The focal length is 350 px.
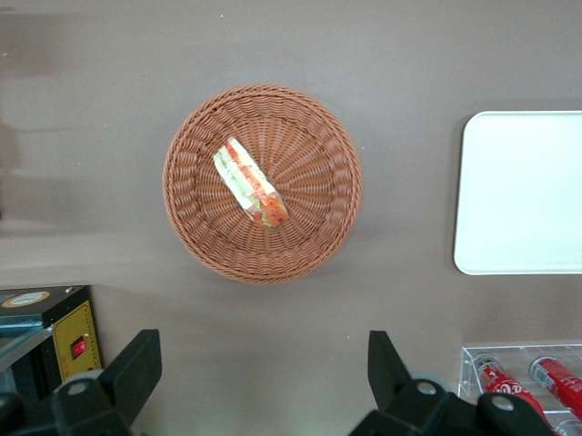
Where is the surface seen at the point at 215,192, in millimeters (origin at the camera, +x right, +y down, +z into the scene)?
(-126, -49, 565)

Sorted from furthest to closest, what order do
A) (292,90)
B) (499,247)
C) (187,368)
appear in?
1. (187,368)
2. (499,247)
3. (292,90)

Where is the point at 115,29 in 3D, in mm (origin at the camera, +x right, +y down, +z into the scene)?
(-268, -292, 529)

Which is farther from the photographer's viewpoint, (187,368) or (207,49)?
(187,368)

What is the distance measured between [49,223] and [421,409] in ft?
2.173

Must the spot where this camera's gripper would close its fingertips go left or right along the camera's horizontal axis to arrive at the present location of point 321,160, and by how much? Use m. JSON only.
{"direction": "right", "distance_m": 0.056}

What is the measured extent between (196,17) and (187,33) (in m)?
0.026

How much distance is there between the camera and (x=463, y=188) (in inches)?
22.51

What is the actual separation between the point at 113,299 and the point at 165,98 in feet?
1.154

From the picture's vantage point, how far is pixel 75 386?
0.104 m

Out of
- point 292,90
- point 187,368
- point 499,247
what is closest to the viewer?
point 292,90

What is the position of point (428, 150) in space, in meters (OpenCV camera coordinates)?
(0.216, -0.116, 0.562)

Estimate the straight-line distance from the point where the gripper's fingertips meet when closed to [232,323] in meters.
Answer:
0.481

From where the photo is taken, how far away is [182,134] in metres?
0.508

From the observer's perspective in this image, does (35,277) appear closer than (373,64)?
No

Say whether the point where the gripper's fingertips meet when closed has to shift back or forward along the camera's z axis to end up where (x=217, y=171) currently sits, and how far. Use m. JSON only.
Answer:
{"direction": "forward", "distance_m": 0.354}

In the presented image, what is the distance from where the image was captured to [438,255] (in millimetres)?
595

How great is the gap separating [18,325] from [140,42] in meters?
0.447

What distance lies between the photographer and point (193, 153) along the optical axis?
539 mm

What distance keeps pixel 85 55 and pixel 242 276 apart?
0.416 metres

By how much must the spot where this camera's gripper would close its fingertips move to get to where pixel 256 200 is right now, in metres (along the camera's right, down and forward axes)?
(-0.037, -0.082, 0.309)

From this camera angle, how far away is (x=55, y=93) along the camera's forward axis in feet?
1.792

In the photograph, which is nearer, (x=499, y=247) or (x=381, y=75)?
(x=381, y=75)

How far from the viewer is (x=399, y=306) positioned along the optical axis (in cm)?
61.2

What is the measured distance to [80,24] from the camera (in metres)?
0.528

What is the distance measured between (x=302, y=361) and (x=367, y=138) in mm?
402

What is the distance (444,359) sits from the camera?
2.068 ft
